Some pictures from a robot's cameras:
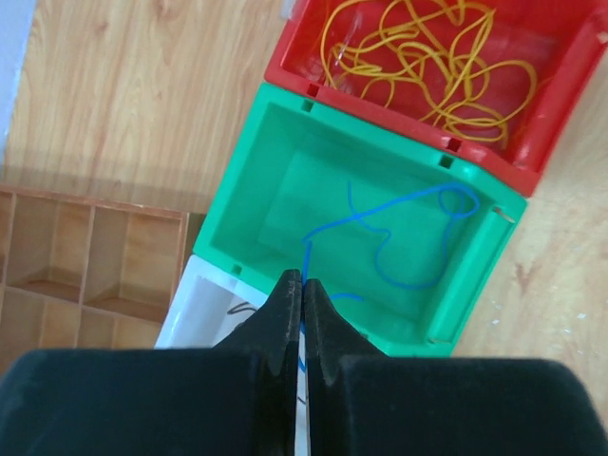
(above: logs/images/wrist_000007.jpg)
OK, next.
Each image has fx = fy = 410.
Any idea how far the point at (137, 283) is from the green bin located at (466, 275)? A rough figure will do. About 28 centimeters, straight-line.
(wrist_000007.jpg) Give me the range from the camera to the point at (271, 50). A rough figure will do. Estimated at 34 centimeters.
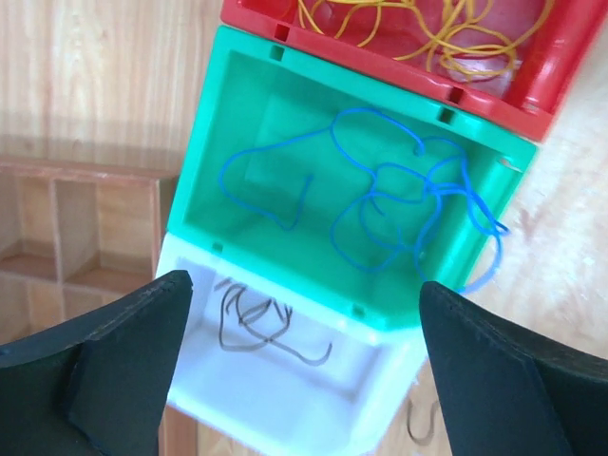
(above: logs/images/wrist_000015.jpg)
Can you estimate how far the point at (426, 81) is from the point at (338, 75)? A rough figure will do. 4 centimeters
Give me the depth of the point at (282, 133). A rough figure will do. Around 29 centimeters.
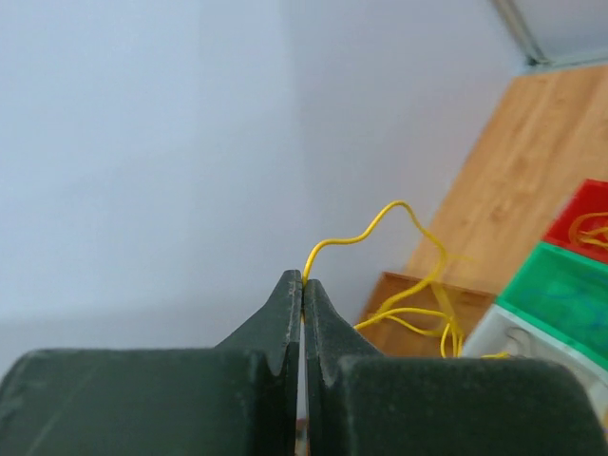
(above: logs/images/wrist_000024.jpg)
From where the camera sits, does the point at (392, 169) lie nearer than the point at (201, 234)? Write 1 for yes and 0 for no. 0
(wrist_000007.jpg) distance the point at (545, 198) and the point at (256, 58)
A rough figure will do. The distance is about 25 centimeters.
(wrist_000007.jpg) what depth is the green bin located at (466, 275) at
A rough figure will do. 26 centimeters, roughly.
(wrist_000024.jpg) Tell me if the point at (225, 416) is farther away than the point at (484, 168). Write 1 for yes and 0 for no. 0
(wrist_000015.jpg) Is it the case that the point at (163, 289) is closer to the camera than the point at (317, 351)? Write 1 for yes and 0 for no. 1
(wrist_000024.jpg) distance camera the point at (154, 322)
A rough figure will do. Its depth is about 68 centimeters.
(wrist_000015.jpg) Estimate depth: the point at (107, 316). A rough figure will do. Approximately 10 centimeters.
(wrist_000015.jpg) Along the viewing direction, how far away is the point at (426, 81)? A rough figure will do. Looks like 19 centimeters.
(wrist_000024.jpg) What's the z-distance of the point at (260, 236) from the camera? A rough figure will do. The depth is 75 centimeters.
